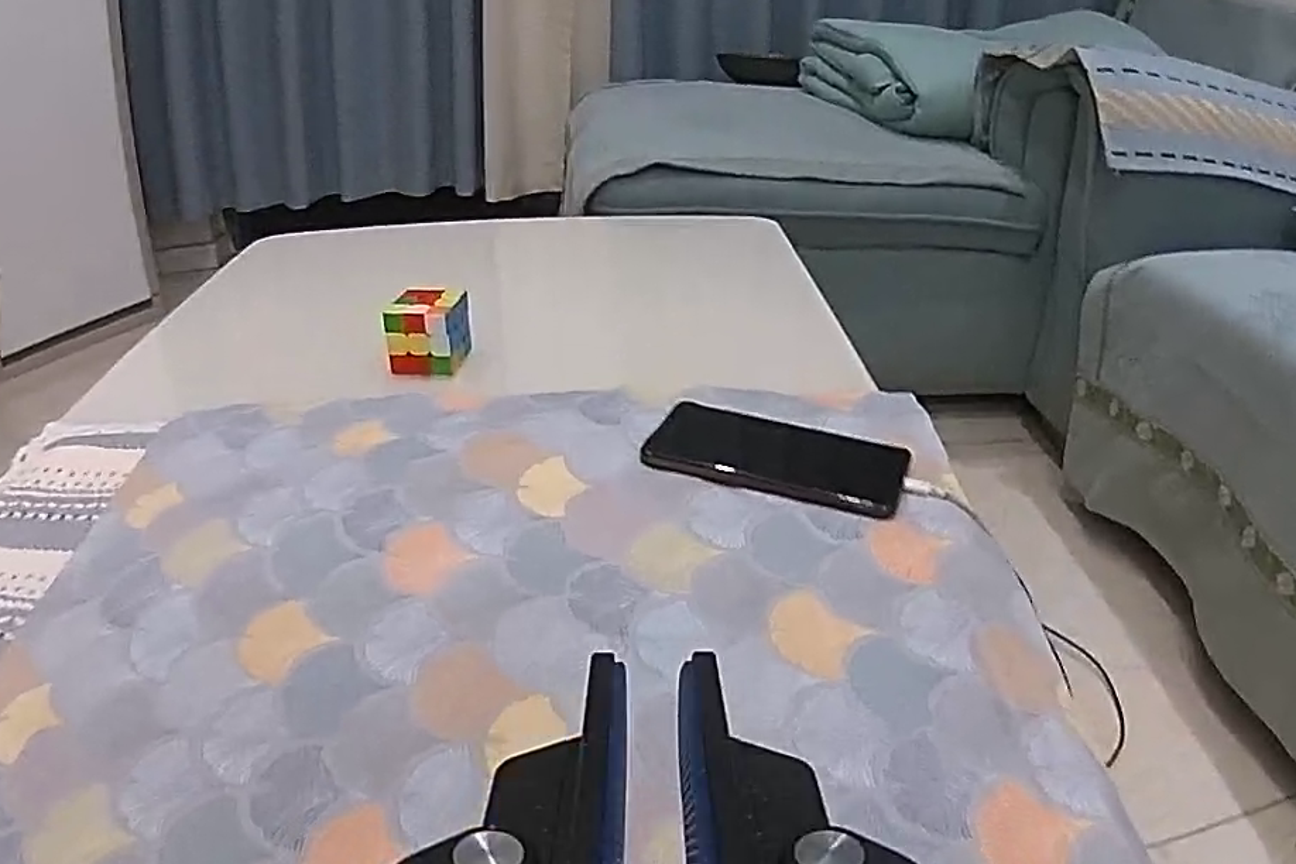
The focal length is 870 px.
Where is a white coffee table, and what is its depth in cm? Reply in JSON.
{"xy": [518, 254], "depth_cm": 94.8}
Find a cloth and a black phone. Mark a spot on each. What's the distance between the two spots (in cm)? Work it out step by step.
Cloth: at (377, 621), depth ≈ 42.2 cm
Black phone: at (780, 459), depth ≈ 54.4 cm
Gap across the image ≈ 23.5 cm
Depth gap = 54.4 - 42.2 = 12.2 cm
Total distance = √(gap across the image² + depth gap²) = √(23.5² + 12.2²) = 26.5 cm
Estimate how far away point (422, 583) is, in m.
0.450
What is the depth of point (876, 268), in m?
1.248
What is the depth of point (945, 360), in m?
1.357
